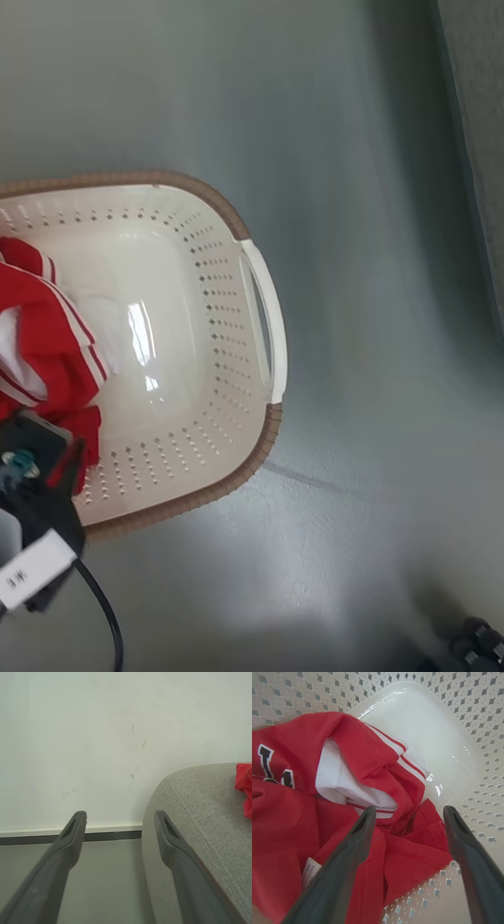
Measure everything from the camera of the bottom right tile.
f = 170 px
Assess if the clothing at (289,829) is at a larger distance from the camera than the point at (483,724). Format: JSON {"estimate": false}
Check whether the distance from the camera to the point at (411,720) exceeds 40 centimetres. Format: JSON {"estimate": false}
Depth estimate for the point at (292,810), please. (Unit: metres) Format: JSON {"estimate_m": 0.164}
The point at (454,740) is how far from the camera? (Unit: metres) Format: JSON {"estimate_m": 0.220}
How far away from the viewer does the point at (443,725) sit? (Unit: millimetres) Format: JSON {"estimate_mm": 226}
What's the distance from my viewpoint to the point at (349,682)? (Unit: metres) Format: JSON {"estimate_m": 0.216}
